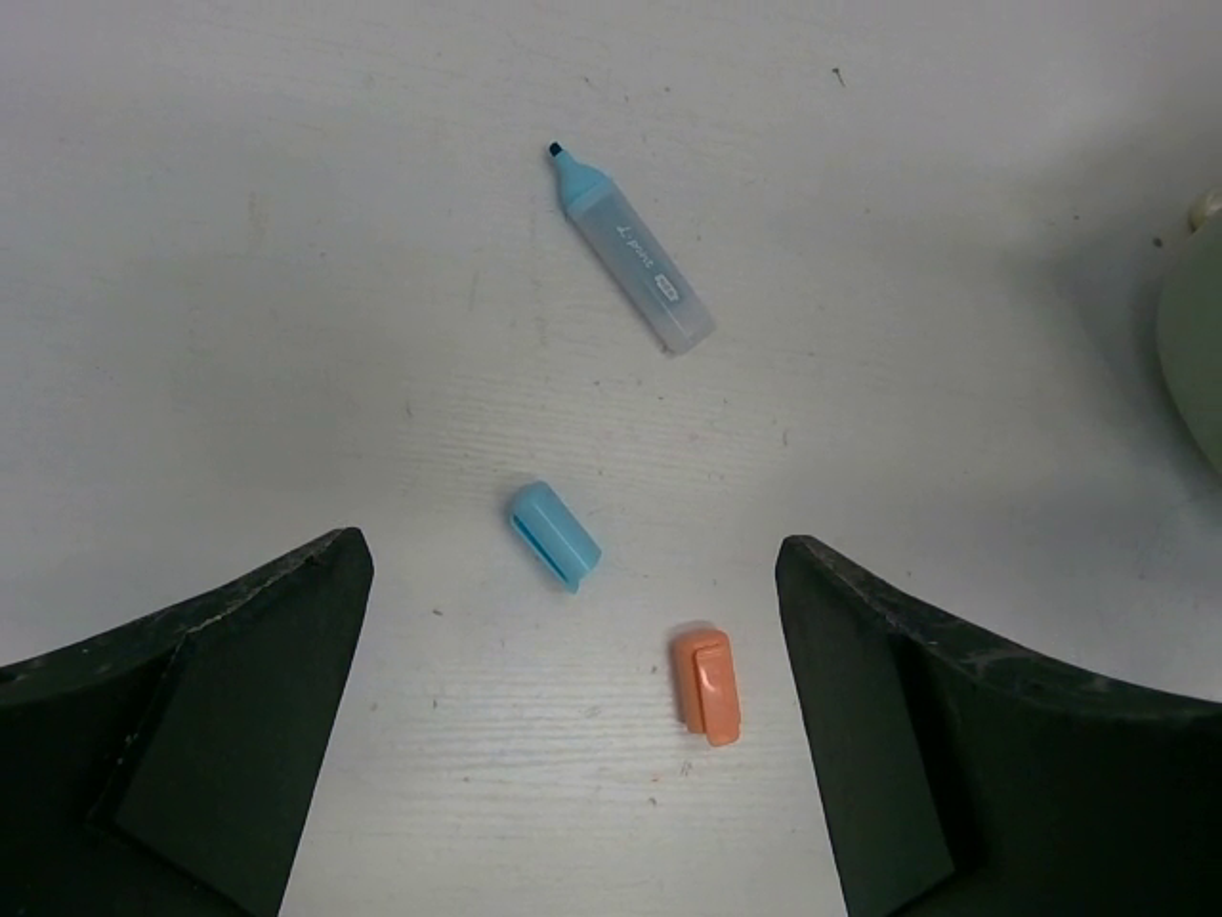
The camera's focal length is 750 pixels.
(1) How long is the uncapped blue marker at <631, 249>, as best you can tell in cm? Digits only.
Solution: 10.3
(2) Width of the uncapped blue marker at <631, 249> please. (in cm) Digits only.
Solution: 2.4
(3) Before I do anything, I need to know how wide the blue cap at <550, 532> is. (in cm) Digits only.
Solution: 2.0
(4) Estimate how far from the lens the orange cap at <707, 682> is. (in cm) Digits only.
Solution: 31.2
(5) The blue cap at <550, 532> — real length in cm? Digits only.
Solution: 4.2
